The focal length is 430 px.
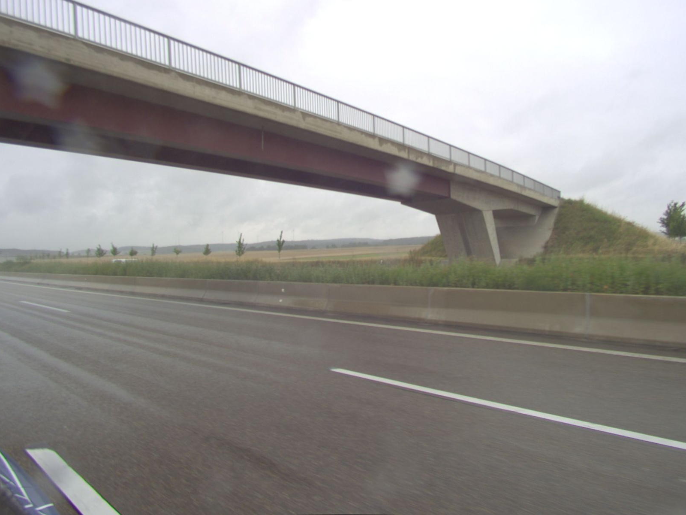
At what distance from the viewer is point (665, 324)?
7322 mm

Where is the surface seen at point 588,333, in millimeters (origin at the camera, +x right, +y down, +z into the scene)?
(4600, 1375, 7945)

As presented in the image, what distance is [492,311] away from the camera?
9396mm

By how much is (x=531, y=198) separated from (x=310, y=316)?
3048 centimetres

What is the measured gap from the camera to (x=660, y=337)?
7193 millimetres

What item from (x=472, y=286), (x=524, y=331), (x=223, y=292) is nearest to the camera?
(x=524, y=331)

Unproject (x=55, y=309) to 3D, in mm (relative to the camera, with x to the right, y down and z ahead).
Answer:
(-9801, 1717, 14757)

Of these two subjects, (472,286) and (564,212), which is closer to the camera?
(472,286)

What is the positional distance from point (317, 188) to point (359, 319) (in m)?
13.5

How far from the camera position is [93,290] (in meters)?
26.3

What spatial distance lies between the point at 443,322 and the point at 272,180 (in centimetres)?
1386

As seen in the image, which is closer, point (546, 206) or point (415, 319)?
point (415, 319)

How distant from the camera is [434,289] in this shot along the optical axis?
10.4 metres

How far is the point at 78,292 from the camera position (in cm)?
2486

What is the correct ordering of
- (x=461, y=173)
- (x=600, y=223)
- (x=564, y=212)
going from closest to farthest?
1. (x=461, y=173)
2. (x=600, y=223)
3. (x=564, y=212)

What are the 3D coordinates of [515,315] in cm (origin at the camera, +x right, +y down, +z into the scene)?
(366, 120, 904)

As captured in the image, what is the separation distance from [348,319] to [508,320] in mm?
4465

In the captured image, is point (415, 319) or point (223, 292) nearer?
point (415, 319)

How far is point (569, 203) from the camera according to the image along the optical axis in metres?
40.3

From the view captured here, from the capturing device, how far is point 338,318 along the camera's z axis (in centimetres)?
1220

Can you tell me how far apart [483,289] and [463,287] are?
0.51m

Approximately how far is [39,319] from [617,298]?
14.1m

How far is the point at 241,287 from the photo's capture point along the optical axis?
52.2 ft
